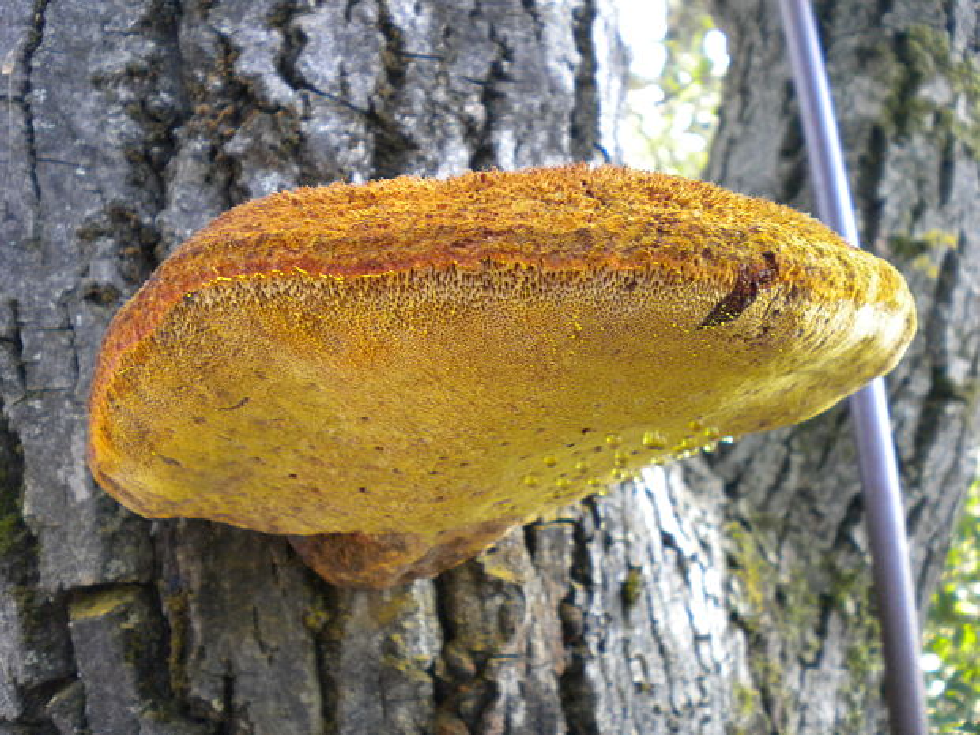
Q1. In the real world, how long is the fungus cap near (468,356)?
A1. 190 millimetres

